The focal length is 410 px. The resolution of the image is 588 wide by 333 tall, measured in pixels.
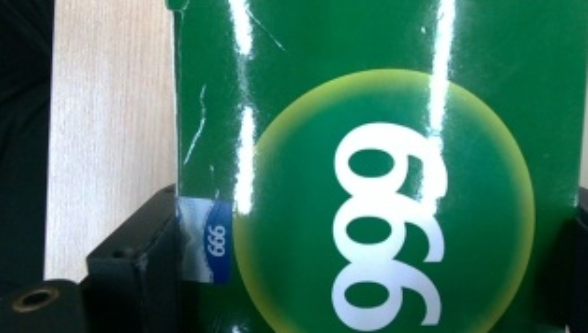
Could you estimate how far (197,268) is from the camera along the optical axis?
0.228 feet

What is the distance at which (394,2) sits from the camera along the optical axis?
6.2 centimetres

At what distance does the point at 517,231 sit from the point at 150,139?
0.605 ft

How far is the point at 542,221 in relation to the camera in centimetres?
6.4

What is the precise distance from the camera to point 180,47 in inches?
2.58

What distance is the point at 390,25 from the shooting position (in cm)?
6.2

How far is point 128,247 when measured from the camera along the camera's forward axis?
64mm

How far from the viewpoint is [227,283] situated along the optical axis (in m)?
0.068

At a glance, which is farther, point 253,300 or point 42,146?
point 42,146

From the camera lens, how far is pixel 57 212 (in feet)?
0.693

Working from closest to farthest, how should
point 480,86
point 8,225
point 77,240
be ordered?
point 480,86, point 77,240, point 8,225

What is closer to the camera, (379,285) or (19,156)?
(379,285)

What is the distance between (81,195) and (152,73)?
70 mm

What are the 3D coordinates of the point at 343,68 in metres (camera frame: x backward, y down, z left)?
(-0.063, -0.015, -0.008)

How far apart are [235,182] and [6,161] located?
0.311m

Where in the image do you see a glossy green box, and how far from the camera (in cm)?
(379, 122), 6.3 cm

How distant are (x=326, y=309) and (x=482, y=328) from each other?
27 millimetres

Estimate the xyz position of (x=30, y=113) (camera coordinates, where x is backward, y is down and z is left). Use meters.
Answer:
(-0.321, -0.039, 0.193)
